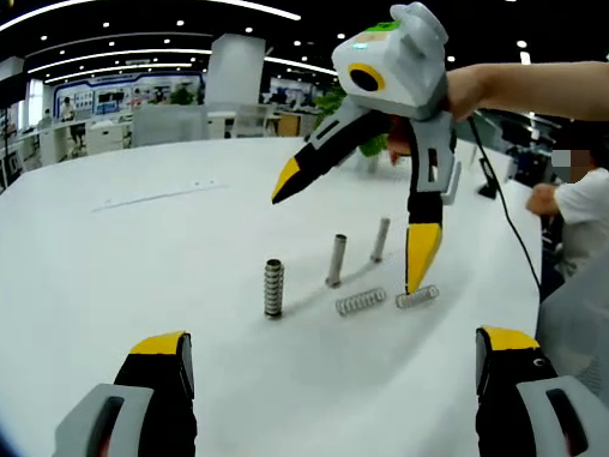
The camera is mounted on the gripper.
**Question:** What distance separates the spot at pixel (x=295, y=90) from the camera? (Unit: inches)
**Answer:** Approx. 217.1 in.

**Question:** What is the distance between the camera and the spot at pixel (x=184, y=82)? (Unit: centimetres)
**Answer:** Approx. 509.1 cm.

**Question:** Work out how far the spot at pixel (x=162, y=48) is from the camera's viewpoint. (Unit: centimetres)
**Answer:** Approx. 423.3 cm.

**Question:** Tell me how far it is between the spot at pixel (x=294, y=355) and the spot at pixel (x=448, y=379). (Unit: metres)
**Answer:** Approx. 0.131 m.

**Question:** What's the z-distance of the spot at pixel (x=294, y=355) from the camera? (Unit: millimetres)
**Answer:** Approx. 186 mm.

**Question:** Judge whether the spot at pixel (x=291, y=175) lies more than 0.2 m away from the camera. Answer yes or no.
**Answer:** Yes.

